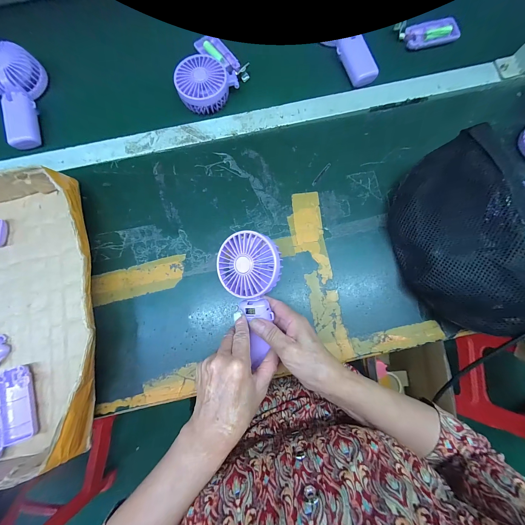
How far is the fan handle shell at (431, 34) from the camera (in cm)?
42.2
